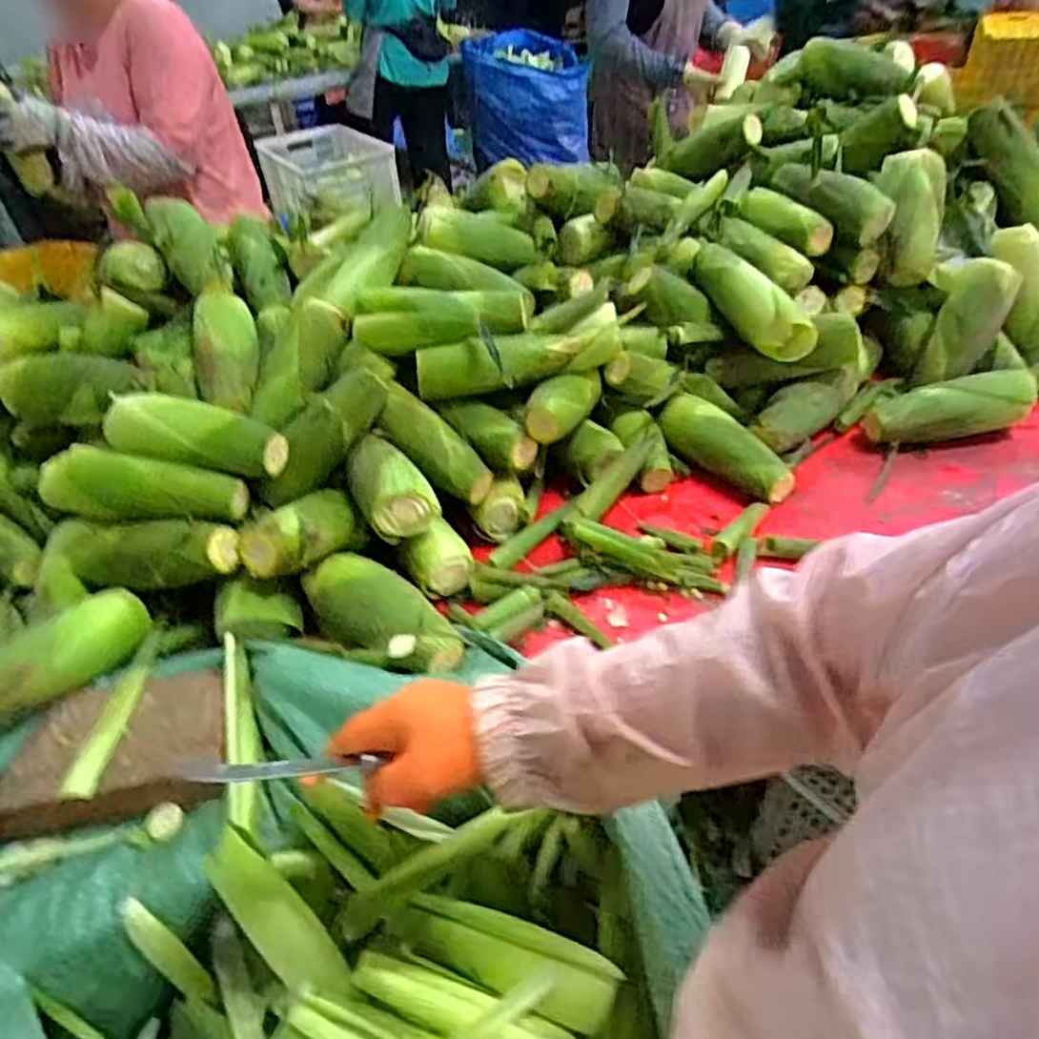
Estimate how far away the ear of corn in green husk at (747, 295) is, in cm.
91.1
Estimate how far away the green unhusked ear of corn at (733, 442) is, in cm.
88.2
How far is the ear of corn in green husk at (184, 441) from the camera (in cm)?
75.1
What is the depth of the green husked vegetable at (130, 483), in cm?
73.8
